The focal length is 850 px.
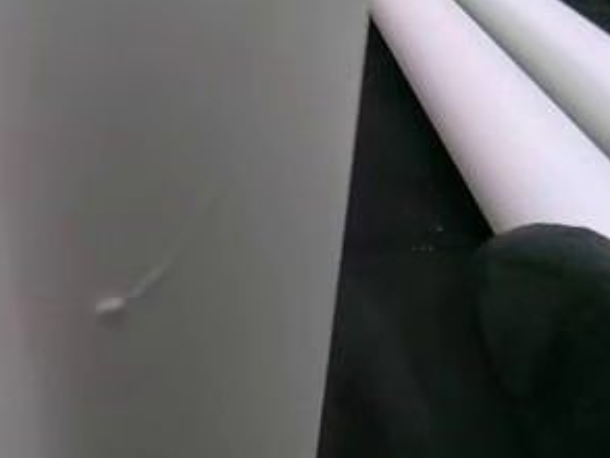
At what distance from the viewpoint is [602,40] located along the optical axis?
0.299 meters

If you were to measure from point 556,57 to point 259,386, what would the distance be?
26.0 cm

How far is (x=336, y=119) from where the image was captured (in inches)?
2.35

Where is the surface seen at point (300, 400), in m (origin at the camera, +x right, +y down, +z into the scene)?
(-0.001, 0.014, 0.068)

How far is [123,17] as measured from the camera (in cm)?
4.5

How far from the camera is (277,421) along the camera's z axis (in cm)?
6.5

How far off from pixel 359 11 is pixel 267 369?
0.026 meters

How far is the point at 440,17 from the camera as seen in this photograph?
0.324 meters

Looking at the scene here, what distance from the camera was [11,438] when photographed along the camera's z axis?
5.5 centimetres

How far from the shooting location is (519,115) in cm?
26.1

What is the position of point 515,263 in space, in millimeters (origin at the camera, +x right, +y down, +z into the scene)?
(22, 4, 95)

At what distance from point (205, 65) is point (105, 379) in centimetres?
2.2

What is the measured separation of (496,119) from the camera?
0.263 m

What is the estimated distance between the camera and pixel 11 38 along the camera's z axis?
44mm

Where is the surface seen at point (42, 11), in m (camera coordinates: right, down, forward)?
(-0.014, -0.012, 0.044)
